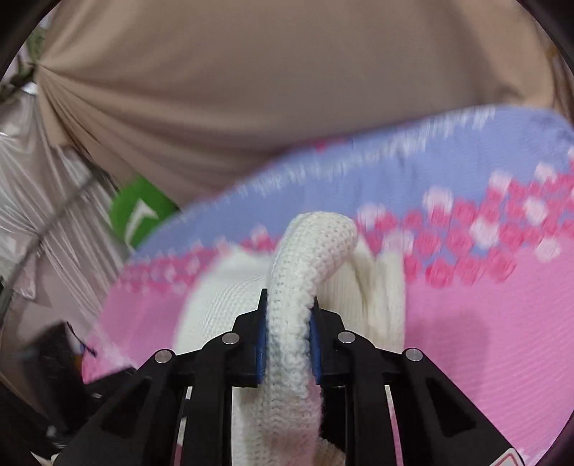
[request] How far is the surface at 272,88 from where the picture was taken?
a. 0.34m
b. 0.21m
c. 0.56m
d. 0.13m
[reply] a
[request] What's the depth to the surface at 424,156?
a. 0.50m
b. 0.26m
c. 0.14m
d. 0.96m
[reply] b
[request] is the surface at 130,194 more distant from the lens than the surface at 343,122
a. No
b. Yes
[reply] b
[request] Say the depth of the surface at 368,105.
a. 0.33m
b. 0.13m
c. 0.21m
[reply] a
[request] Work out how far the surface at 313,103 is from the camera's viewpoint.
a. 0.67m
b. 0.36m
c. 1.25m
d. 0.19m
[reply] b
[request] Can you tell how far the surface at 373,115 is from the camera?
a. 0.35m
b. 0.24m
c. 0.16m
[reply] a
